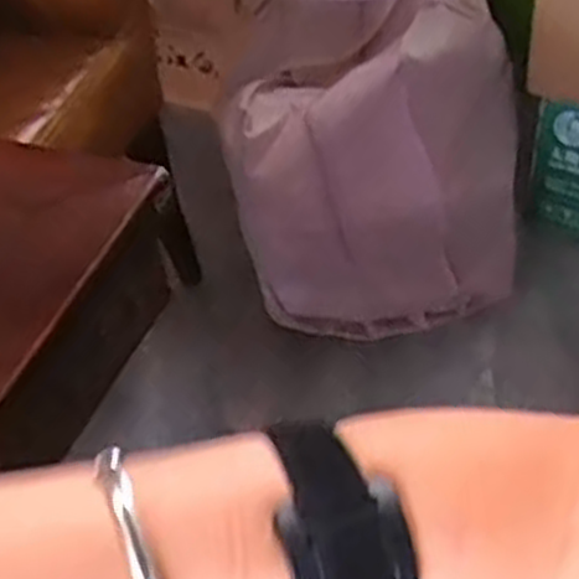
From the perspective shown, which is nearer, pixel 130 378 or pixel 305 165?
pixel 305 165

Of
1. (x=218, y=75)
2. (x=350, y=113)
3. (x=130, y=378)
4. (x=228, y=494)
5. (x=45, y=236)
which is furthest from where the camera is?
(x=218, y=75)

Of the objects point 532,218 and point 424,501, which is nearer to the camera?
point 424,501

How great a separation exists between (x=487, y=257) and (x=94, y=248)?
0.911 m

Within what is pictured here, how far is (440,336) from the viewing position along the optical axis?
1.278 meters

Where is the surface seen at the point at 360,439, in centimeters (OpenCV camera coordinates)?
(2.1, 4.5, 29.2)

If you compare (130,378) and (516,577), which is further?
(130,378)

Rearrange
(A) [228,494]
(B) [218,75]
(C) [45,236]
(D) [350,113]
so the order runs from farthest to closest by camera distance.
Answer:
(B) [218,75]
(D) [350,113]
(C) [45,236]
(A) [228,494]

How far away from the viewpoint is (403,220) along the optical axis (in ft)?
3.942

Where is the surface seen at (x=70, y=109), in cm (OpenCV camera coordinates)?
(-22.8, -18.6, 105.6)

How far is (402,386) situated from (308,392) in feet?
0.481

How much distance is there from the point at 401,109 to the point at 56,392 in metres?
0.671

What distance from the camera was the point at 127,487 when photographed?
0.857 feet

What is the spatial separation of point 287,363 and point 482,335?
272 mm

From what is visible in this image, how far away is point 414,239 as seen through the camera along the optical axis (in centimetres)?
123.6

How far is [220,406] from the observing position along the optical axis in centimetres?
133.9

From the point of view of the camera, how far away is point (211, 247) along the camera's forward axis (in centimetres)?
154.5

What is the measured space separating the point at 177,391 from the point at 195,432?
0.067m

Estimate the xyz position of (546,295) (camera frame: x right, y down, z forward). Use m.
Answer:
(0.367, 0.009, 1.400)

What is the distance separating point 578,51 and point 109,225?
98.2cm

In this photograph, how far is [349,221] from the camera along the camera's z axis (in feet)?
3.866

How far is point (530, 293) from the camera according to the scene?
1.391 meters

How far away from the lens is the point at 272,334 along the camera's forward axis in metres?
1.401
